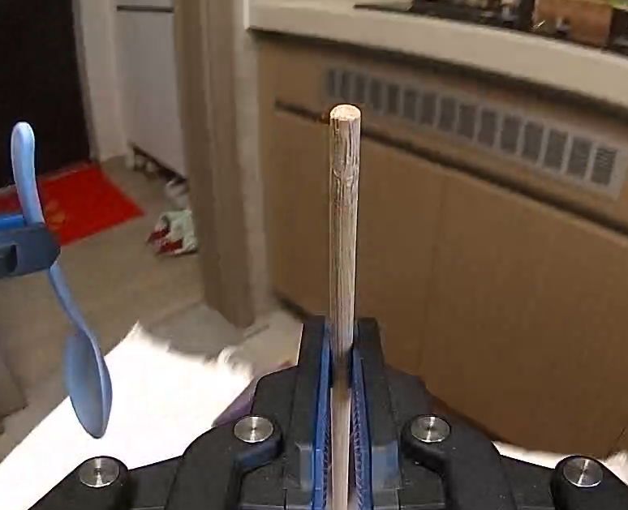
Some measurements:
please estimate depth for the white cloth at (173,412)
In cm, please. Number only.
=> 51
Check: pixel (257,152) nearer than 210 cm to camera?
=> yes
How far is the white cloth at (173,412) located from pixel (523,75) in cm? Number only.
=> 60
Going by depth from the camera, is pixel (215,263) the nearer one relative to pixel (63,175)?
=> yes
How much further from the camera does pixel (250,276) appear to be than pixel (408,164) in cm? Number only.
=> 47
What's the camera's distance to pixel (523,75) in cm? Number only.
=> 60
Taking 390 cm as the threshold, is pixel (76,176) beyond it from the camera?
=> no
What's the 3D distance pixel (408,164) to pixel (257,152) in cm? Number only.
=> 44
